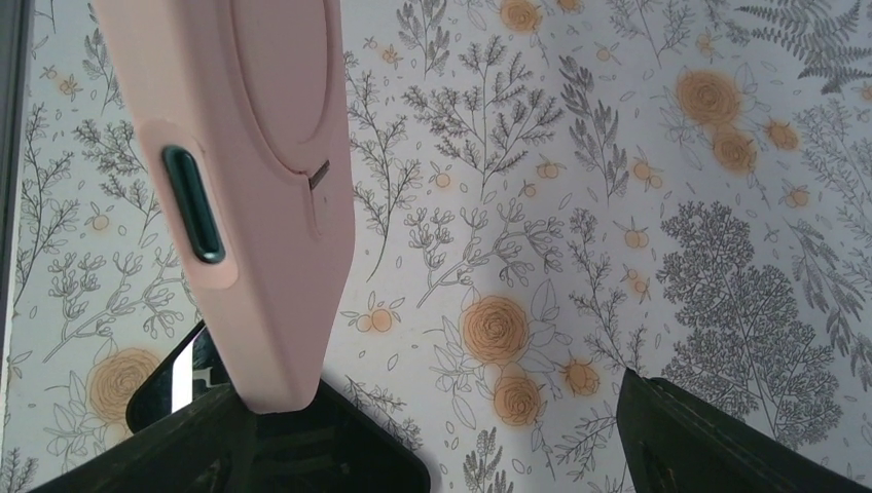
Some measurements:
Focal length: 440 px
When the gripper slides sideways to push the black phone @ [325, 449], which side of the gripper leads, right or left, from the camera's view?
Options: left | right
left
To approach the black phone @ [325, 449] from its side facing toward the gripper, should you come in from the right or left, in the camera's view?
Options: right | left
right
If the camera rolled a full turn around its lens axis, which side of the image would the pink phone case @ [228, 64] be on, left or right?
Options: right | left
left
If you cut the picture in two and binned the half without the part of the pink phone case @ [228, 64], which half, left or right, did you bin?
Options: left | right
right
